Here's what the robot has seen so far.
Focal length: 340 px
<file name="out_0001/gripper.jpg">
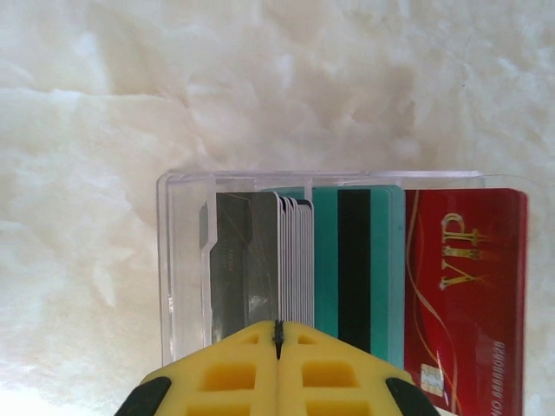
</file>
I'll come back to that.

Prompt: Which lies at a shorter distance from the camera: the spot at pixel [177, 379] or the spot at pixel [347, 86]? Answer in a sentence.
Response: The spot at pixel [177, 379] is nearer.

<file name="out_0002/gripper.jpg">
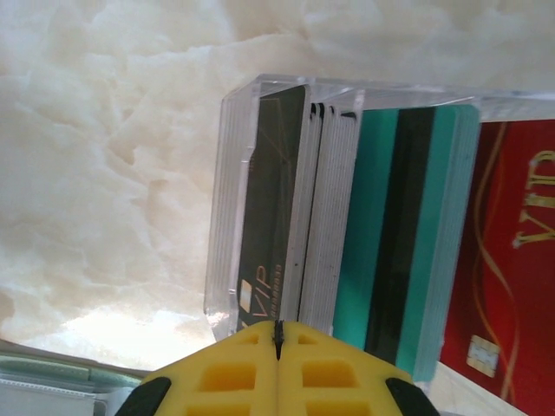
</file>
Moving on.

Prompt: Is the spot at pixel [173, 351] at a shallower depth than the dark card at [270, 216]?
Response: no

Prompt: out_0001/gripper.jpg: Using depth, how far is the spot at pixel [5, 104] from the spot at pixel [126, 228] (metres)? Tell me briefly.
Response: About 0.066 m.

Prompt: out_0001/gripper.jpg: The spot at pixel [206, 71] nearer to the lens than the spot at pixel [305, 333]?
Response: no

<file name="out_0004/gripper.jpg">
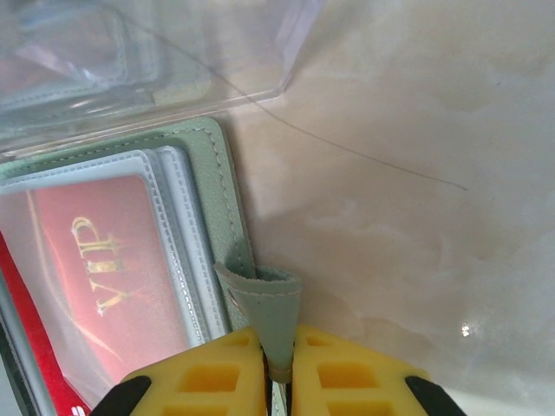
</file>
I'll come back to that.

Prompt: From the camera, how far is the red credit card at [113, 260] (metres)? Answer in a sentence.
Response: It's about 0.092 m away.

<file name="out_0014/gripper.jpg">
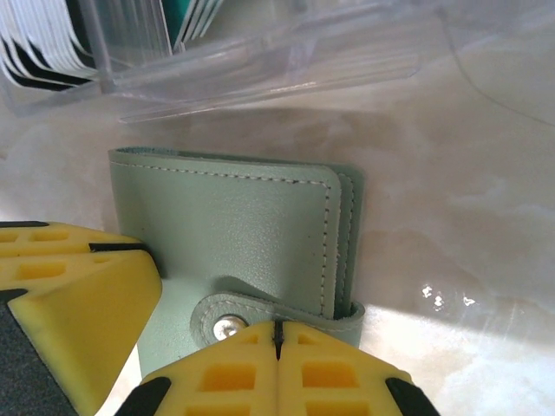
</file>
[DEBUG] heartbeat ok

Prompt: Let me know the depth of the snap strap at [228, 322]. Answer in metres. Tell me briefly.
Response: Roughly 0.095 m from the viewpoint.

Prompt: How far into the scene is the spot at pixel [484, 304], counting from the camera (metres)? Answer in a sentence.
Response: It's roughly 0.092 m from the lens.

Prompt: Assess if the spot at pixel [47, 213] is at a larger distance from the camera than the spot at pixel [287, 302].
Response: yes

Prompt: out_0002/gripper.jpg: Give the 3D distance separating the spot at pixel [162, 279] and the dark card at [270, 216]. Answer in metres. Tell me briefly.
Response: 0.081 m or so.

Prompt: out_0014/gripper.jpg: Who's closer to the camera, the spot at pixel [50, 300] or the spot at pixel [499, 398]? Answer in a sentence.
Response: I'd say the spot at pixel [50, 300].

